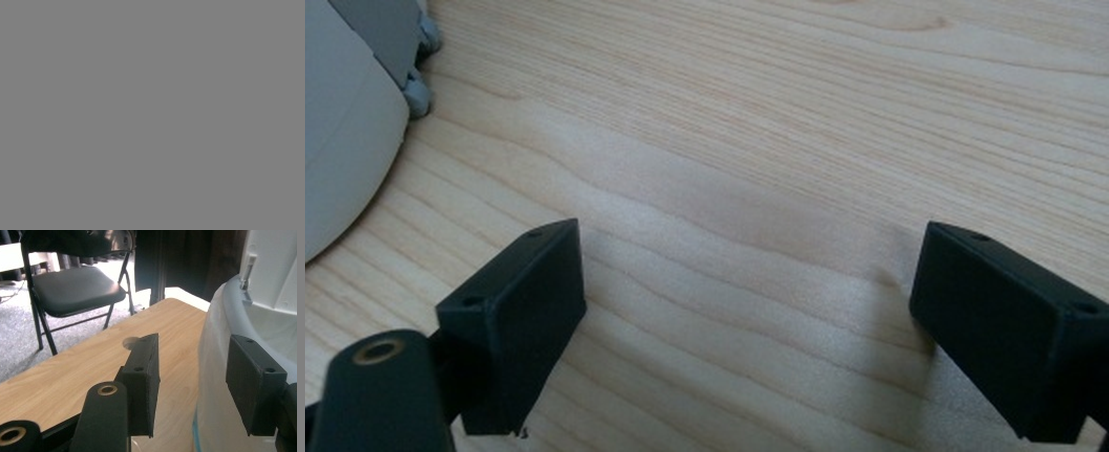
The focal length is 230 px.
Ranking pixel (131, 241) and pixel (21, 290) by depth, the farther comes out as pixel (21, 290).
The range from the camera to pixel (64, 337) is 144.4 centimeters.
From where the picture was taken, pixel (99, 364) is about 46.9 centimeters away.
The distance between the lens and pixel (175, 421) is 37.1 centimeters.
